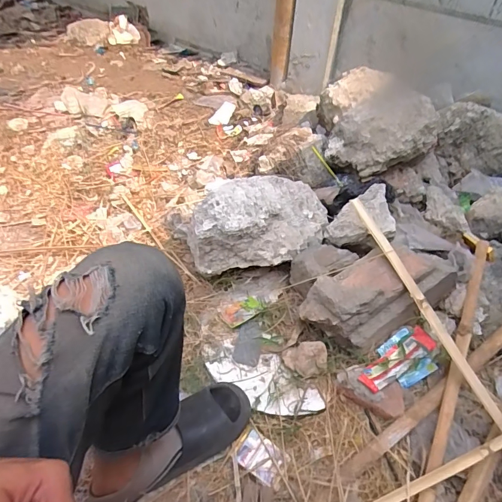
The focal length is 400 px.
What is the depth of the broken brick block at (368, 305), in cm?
91.3
